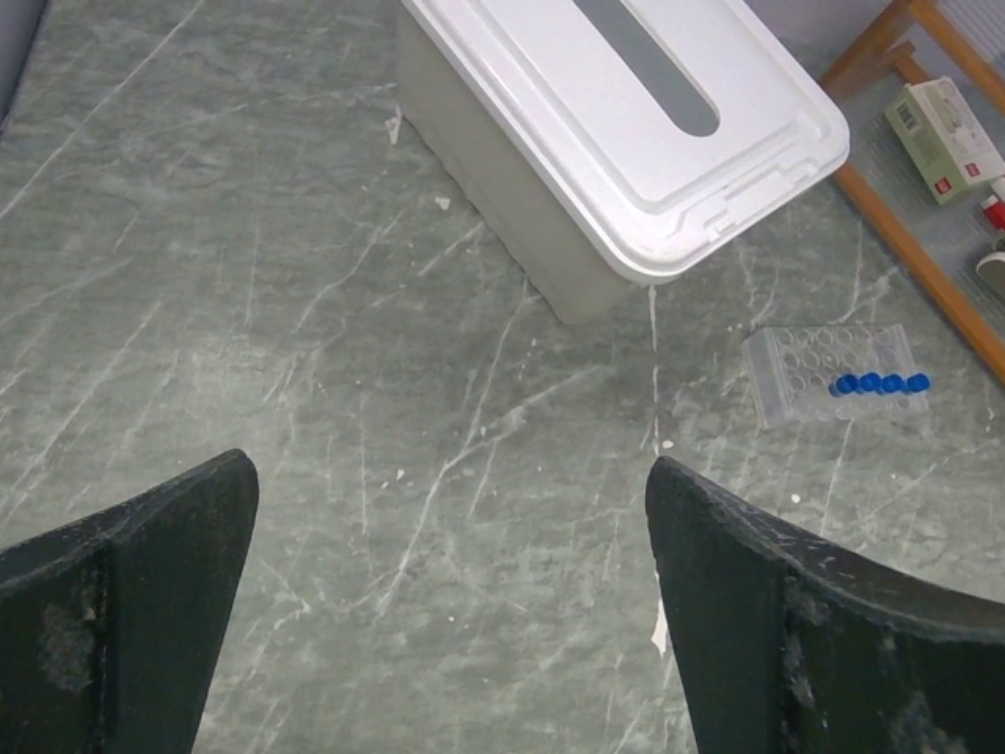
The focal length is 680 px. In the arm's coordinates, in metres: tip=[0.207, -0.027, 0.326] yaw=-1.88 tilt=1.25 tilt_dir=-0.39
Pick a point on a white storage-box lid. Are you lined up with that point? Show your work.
White storage-box lid: pixel (676, 126)
Spot straight below the gripper: (358, 570)
Offset right in the picture: about 0.164 m
Offset up in the picture: about 0.256 m
Picture right, in the arm's axes = (cos(yaw), sin(yaw)) = (cos(-1.88), sin(-1.88)) = (-0.304, -0.953)
Picture up, in the arm's axes = (-sin(yaw), cos(yaw)) = (0.953, -0.304)
Move = offset right * picture right + offset up * picture up = 0.164 * (-0.304, -0.953) + 0.256 * (0.953, -0.304) = (0.194, -0.234) m
New position = tip + move = (0.207, -0.027) + (0.194, -0.234) = (0.401, -0.261) m
Distance to move = sqrt(0.194^2 + (-0.234)^2) = 0.304 m
Lined up (within 0.02 m)? 0.304 >= 0.02, so no
